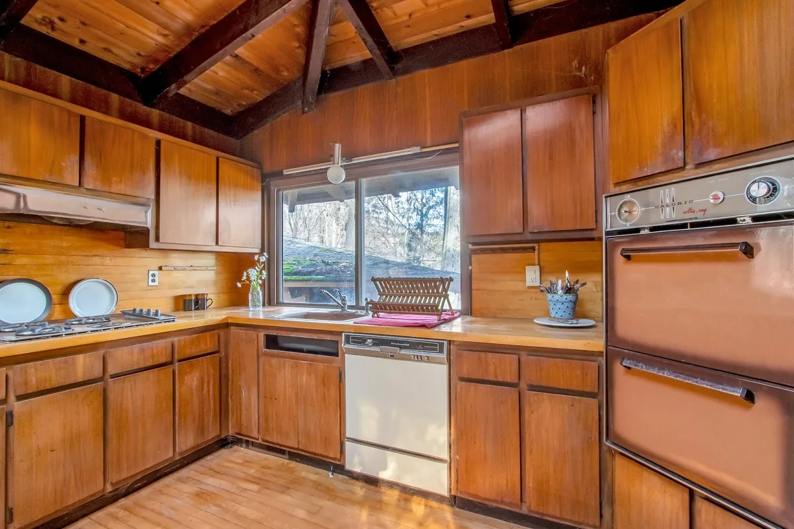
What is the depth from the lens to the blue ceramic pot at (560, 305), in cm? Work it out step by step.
Opposite edges: (546, 298), (577, 298)
True size parallel to the image plane ~ 16.9 cm
Size in the image = 577 - 546 = 31 px
Focal length ~ 360 px
Distance from the camera = focal length * true size / size in the image = 360 * 16.9 / 31 = 196.3 cm
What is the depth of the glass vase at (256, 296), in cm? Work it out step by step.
Opposite edges: (259, 285), (258, 310)
True size parallel to the image plane ~ 20.5 cm
Size in the image = sqrt((259 - 258)**2 + (310 - 285)**2) = 25 px
Distance from the camera = focal length * true size / size in the image = 360 * 20.5 / 25 = 295.2 cm
